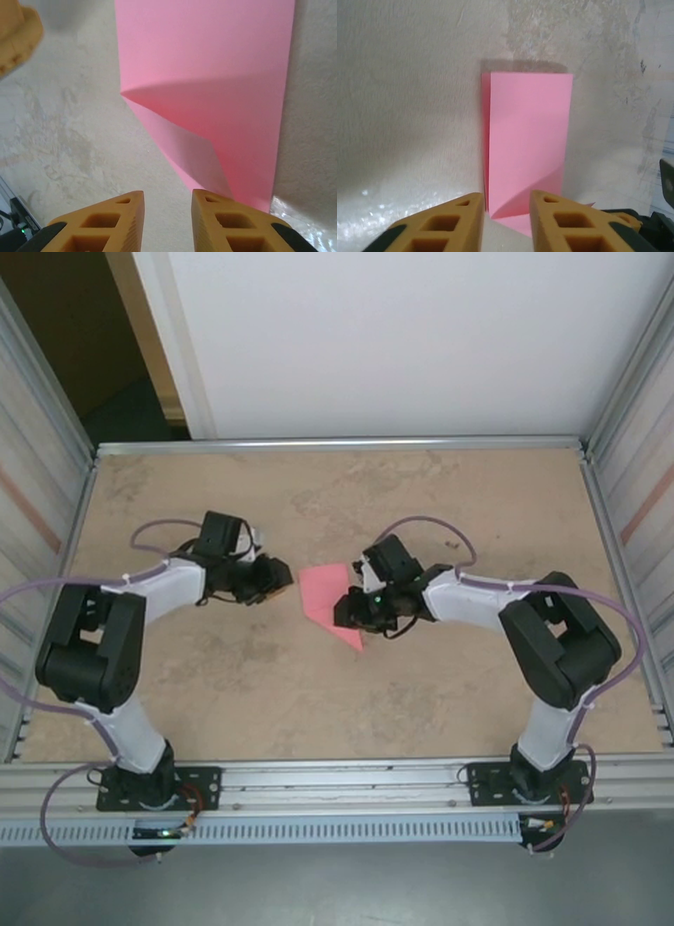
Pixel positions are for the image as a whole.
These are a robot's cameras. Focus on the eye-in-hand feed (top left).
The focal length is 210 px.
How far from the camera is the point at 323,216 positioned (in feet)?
0.28

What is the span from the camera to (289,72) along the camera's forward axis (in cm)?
8.4

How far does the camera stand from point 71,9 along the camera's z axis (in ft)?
0.56

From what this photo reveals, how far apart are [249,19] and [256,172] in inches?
2.79

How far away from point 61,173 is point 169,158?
7.02 inches

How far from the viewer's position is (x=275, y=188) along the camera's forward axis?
0.10m

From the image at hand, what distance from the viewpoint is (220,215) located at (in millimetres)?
71

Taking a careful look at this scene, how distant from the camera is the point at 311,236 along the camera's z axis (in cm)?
9.1

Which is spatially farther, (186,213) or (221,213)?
(186,213)

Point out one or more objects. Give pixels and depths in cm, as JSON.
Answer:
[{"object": "paper", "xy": [211, 79], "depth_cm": 10.6}]

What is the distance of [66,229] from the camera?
0.06 metres

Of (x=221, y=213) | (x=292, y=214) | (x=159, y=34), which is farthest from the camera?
(x=159, y=34)

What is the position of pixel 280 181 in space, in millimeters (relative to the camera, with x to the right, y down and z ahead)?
(52, 26, 94)

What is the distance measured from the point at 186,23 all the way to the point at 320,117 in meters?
0.08

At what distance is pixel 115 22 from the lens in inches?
5.60

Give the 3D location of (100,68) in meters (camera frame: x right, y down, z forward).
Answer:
(-0.052, -0.044, 0.162)

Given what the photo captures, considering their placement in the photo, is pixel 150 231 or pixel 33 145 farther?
pixel 33 145

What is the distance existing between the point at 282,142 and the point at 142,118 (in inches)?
3.41
